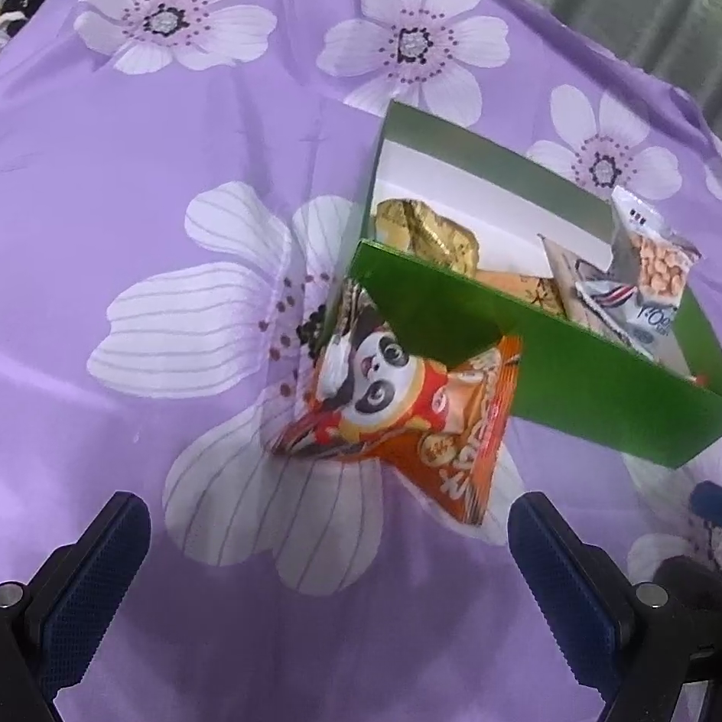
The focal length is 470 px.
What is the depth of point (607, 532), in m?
0.211
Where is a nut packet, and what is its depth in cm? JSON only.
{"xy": [634, 298], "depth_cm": 20.8}
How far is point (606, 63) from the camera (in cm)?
42.9
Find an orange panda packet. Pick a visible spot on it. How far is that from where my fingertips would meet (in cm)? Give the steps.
Where the fingertips would meet: pixel (329, 486), depth ≈ 13.1 cm
Orange panda packet: pixel (375, 401), depth ≈ 16.7 cm
Forward = object depth - fingertip depth = 16.7 - 13.1 = 3.6 cm
Right of the fingertips ≈ 1.6 cm
Down from the fingertips ≈ -2.1 cm
Total distance = √(forward² + right² + down²) = √(3.6² + 1.6² + (-2.1)²) = 4.5 cm
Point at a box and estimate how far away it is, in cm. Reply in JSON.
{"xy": [592, 388], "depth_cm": 21.8}
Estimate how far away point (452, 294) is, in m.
0.190
